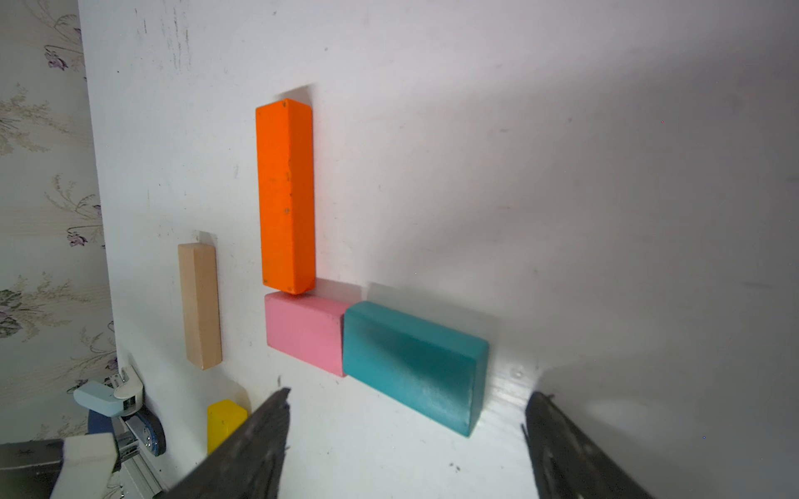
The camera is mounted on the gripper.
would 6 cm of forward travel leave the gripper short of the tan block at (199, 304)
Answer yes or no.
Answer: yes
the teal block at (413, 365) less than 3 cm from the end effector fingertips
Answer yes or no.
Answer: yes
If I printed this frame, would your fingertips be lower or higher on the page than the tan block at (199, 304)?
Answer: lower
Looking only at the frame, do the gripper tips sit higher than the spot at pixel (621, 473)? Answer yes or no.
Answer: yes
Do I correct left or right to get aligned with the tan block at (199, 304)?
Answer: left
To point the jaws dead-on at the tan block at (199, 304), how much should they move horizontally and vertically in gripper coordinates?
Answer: 14.9 cm left, 3.5 cm down
